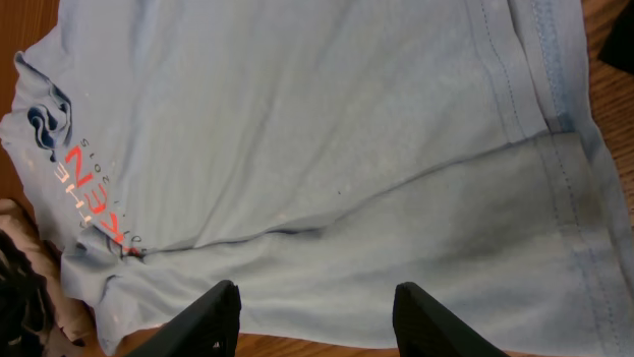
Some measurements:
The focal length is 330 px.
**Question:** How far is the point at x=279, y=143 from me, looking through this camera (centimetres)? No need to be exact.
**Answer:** 23 cm.

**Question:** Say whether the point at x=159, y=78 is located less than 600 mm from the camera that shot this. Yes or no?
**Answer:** Yes.

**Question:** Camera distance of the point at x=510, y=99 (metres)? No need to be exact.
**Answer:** 0.15 m.

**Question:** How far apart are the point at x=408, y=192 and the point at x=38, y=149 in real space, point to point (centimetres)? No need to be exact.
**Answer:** 52 cm.

